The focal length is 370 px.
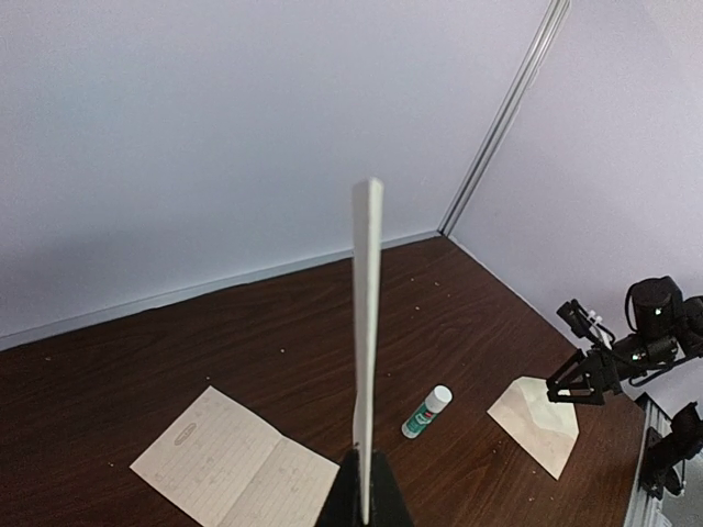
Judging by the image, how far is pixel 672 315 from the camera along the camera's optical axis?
35.8 centimetres

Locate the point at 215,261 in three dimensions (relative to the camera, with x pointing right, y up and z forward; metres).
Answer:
(-0.217, 0.019, 0.525)

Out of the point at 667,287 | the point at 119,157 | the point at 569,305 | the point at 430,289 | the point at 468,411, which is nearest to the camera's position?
the point at 119,157

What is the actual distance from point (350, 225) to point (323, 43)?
14.22 inches

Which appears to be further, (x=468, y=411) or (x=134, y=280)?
(x=468, y=411)

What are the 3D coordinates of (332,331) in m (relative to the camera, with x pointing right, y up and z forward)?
(-0.043, -0.084, 0.545)

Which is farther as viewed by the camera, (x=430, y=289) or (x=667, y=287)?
(x=430, y=289)

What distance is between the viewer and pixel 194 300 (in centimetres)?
49.2

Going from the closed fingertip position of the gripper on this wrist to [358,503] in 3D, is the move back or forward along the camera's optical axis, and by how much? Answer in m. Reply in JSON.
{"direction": "back", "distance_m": 0.024}

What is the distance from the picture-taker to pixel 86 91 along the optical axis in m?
0.26

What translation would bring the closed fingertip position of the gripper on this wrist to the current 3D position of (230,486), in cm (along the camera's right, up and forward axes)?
(-13.2, -15.9, 21.9)

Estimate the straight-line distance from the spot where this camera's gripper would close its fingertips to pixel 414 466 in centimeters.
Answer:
36.8

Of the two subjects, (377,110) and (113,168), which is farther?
(377,110)

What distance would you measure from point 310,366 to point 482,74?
0.66 m

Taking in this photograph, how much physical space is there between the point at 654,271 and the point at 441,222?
1.875 feet

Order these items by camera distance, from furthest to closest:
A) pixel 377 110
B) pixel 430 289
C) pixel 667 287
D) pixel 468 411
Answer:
pixel 430 289 > pixel 377 110 > pixel 468 411 > pixel 667 287

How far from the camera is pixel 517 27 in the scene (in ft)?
2.11

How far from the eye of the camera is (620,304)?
726 mm

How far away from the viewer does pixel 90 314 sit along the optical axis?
39.9 centimetres

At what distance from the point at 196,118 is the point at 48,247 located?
0.23 metres

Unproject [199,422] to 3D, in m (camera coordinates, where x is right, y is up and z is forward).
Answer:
(-0.176, -0.161, 0.356)

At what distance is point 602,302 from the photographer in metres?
0.76

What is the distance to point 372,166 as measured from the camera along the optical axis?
2.100 ft

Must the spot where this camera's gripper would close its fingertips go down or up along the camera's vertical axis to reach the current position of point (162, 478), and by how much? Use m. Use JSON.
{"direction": "down", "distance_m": 0.147}

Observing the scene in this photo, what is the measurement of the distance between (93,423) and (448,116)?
0.77 meters

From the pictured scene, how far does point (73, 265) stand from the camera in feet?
1.16

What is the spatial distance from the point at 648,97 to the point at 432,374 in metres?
0.76
